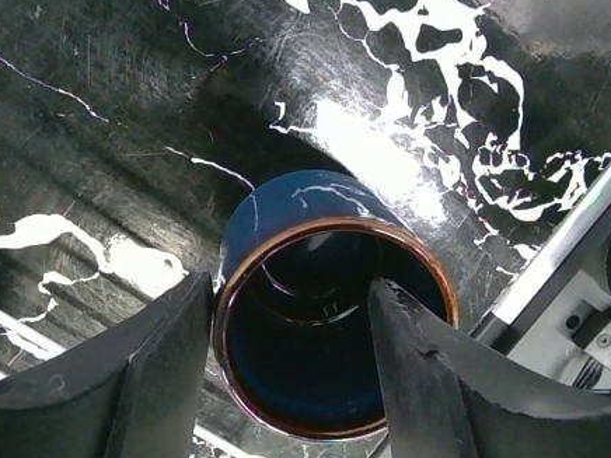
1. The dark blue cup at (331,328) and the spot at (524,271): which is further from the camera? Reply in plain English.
The spot at (524,271) is deeper.
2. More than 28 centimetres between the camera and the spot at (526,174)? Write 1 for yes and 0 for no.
0
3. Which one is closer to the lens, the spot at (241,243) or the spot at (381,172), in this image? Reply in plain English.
The spot at (241,243), it seems.
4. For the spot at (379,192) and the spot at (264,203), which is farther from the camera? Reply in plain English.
The spot at (379,192) is the more distant one.
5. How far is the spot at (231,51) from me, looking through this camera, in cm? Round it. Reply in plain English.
Roughly 19 centimetres.
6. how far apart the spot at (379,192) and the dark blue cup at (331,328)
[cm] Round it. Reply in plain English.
I'd say 6 centimetres.
